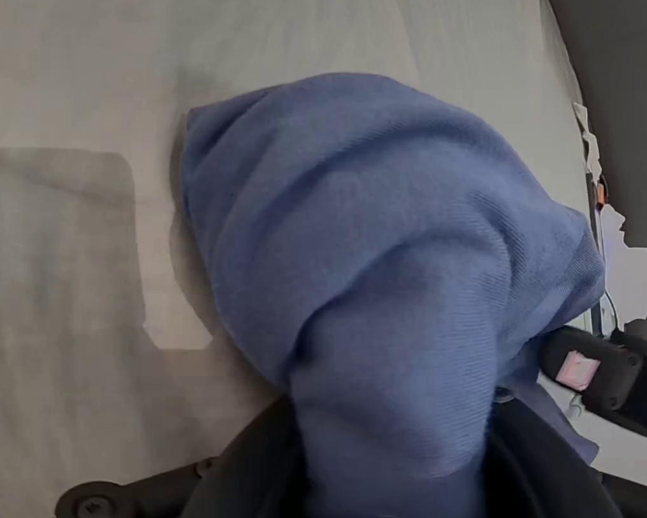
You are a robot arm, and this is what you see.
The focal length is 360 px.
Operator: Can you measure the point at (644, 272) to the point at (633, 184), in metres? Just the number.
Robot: 0.20
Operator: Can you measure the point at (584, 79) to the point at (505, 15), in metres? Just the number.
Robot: 0.53
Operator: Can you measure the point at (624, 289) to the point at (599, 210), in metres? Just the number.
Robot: 0.18
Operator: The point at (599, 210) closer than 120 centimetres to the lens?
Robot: Yes.
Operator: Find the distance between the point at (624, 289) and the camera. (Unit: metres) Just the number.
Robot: 0.56
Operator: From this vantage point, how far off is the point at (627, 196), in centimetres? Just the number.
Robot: 59
